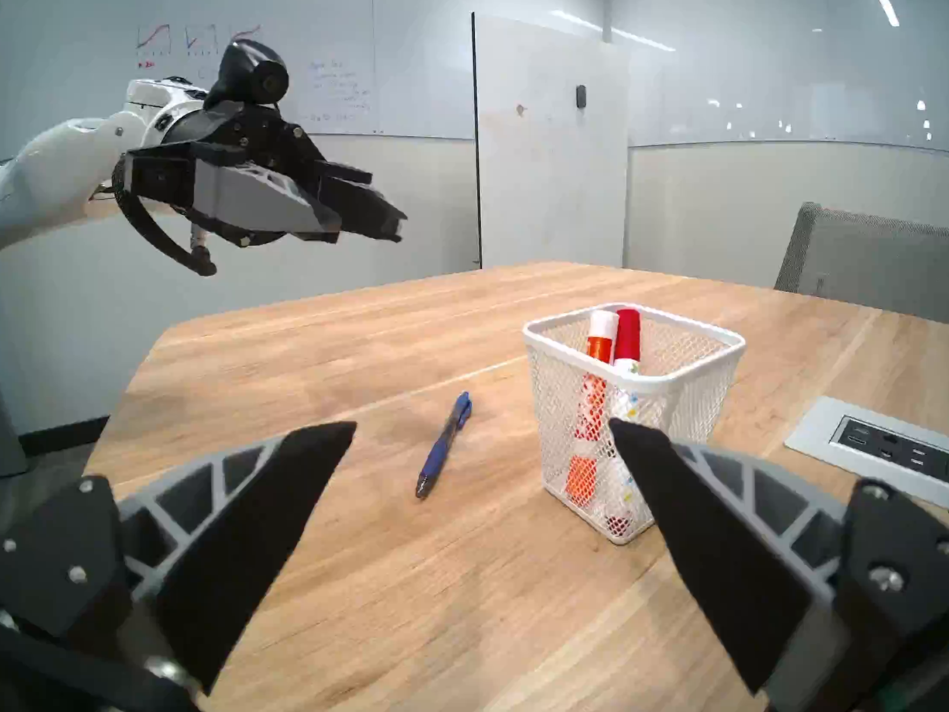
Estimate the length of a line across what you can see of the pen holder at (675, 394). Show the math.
Physical size ≈ 13.7 cm
Edges: (567, 506), (646, 307)
Size in pixels = √((646 − 567)² + (506 − 307)²) = 214 px
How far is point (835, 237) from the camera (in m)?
0.847
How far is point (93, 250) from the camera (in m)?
1.427
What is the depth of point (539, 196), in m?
2.343
